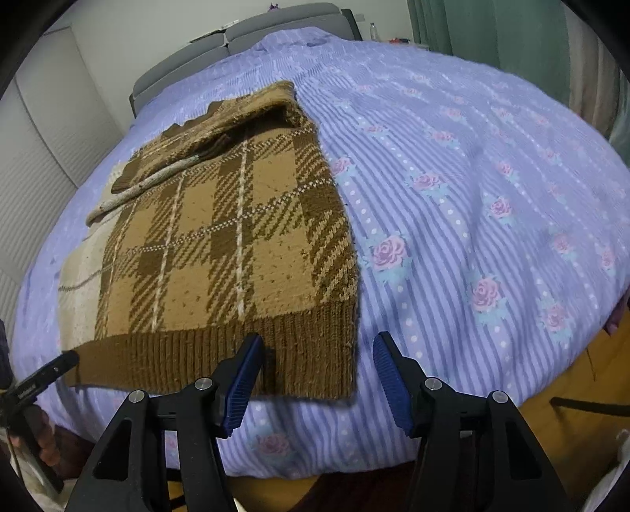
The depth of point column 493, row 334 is 4 inches.
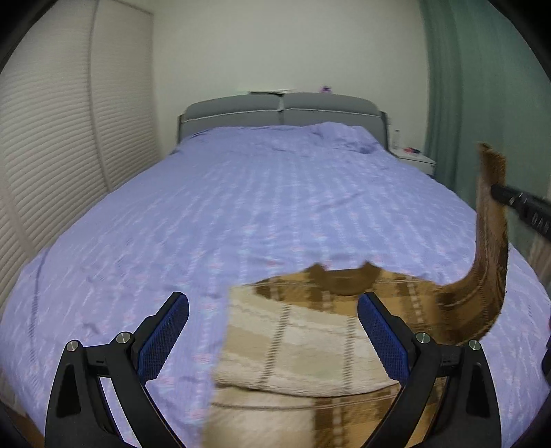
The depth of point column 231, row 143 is 50 inches.
